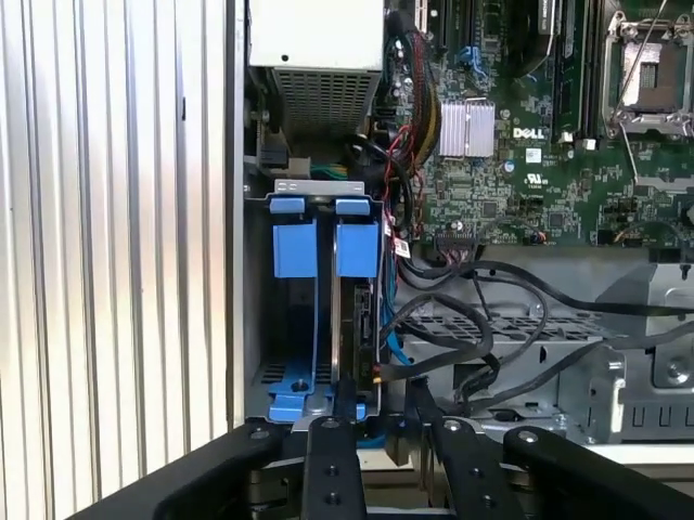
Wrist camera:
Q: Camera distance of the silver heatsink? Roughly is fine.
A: Roughly 35cm.
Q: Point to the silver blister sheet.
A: I'd need a view that shows the silver blister sheet, and this one doesn't.
